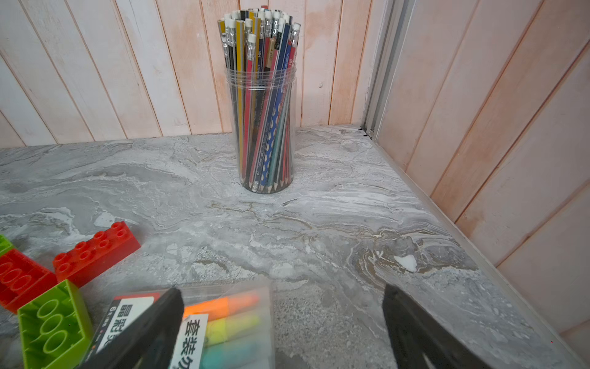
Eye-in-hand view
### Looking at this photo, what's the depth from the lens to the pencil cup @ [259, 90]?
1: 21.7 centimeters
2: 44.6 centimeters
1

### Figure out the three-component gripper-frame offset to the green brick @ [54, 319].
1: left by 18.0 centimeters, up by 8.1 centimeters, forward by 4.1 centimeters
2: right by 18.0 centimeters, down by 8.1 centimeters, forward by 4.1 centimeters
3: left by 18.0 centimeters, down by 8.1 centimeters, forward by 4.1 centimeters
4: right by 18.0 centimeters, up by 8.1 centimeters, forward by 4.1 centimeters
3

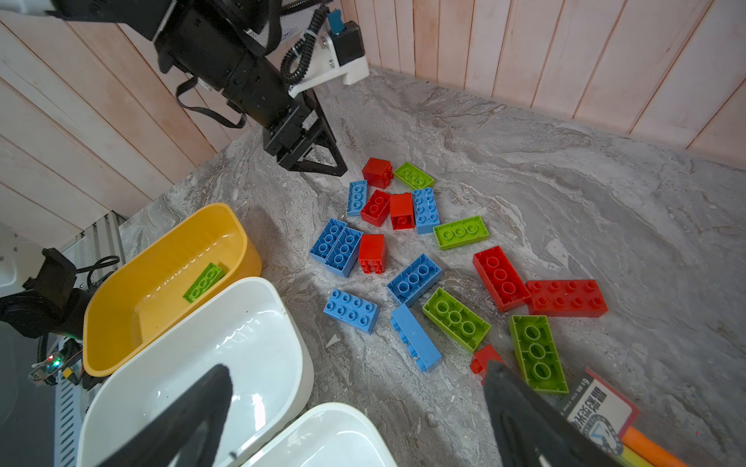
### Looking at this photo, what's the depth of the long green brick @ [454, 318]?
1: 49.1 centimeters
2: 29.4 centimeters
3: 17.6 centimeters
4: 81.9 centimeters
2

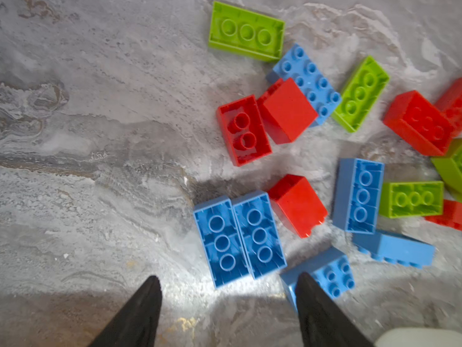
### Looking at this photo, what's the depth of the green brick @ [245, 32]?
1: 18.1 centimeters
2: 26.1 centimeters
1

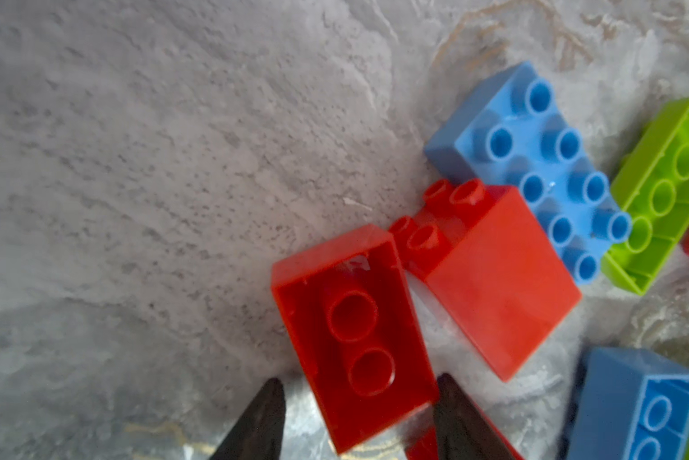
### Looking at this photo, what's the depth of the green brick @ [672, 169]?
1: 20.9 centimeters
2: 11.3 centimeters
2

